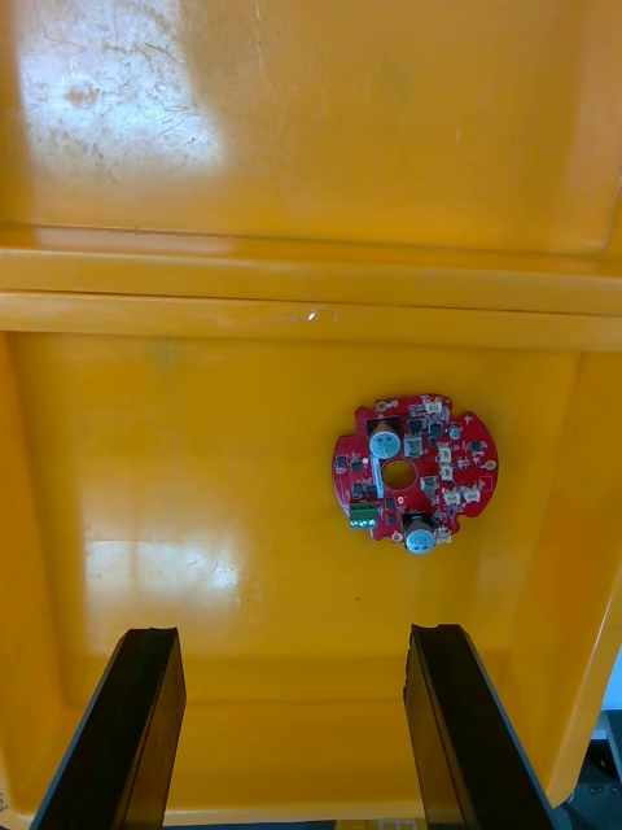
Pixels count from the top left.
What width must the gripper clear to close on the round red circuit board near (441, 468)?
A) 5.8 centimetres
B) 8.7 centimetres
B

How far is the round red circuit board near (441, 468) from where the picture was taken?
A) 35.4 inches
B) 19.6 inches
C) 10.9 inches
C

